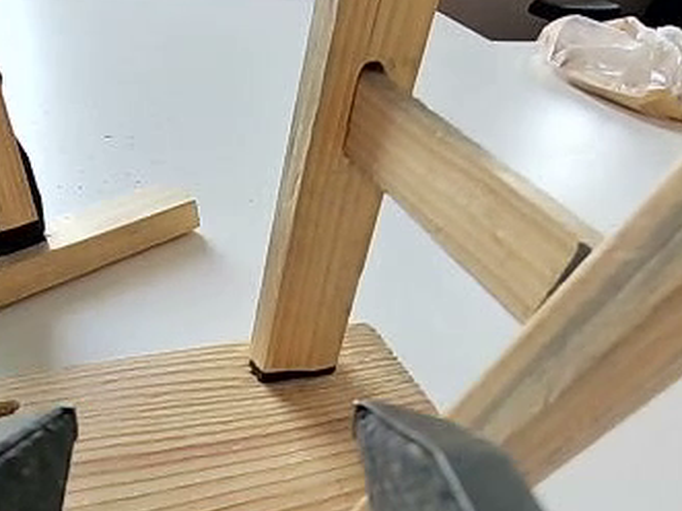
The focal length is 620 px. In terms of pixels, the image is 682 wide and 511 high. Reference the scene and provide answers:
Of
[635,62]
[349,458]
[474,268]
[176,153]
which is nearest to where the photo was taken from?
[474,268]

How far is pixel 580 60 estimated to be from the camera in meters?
0.722

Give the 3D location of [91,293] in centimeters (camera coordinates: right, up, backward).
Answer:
(-12.9, -1.8, -31.2)

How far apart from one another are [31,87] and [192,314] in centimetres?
30.4

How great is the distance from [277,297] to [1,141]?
0.537 feet

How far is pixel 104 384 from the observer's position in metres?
0.233

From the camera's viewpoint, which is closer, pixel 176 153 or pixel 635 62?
pixel 176 153

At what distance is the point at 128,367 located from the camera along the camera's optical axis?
0.800 ft

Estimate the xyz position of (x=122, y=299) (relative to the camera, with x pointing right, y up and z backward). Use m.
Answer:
(-0.113, -0.021, -0.314)

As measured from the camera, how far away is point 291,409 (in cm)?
24.1

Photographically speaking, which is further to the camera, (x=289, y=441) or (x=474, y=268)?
(x=289, y=441)

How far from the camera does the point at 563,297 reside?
0.436 ft

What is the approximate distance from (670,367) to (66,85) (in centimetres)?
51.1

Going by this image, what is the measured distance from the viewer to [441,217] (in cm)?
18.5

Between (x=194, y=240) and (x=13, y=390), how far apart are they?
16.6cm

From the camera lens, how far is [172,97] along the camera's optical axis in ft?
1.751

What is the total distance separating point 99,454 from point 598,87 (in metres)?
0.628

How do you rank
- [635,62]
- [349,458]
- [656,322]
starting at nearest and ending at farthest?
[656,322]
[349,458]
[635,62]

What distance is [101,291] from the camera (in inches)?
12.42

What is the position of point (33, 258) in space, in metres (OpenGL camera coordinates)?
(-0.153, 0.000, -0.301)

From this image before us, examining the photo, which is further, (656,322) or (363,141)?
(363,141)

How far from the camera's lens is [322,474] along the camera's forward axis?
0.216 m

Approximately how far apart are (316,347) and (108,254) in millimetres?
147
